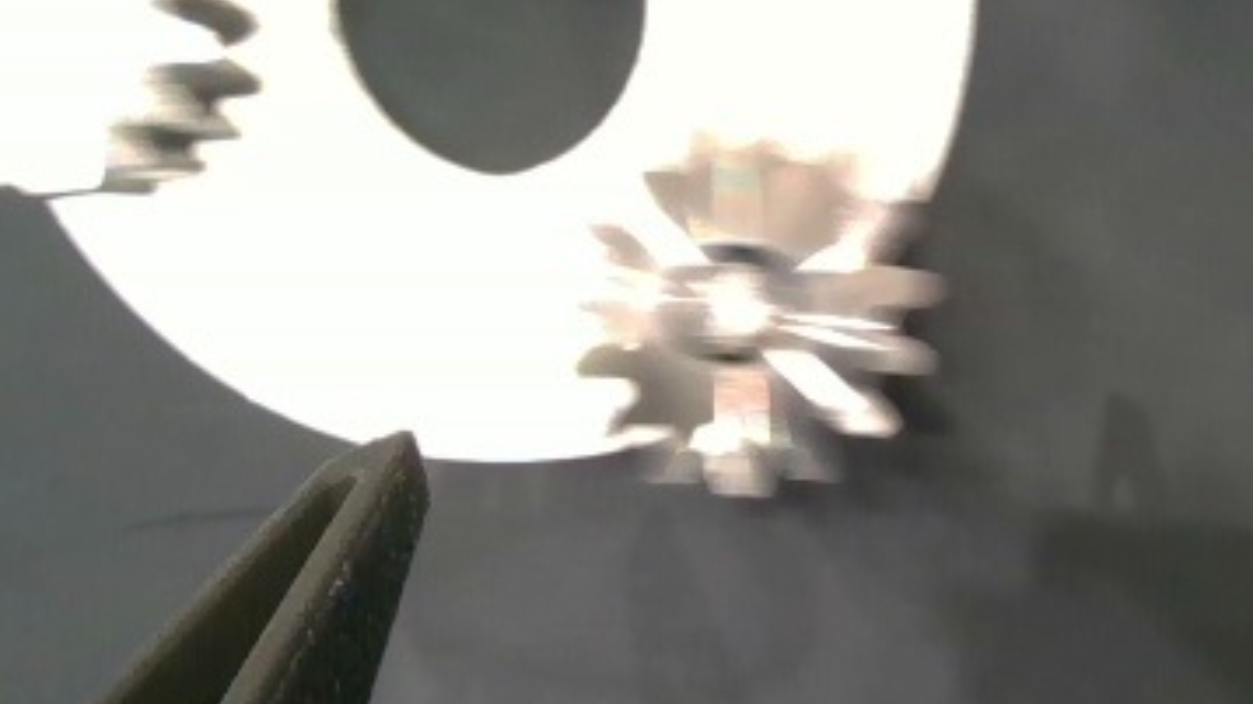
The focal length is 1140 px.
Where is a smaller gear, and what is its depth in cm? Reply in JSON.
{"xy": [754, 313], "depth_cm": 15.7}
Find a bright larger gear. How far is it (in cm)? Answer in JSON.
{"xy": [29, 15], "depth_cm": 14.0}
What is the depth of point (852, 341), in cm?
15.9
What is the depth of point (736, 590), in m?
0.20
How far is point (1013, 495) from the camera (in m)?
0.20
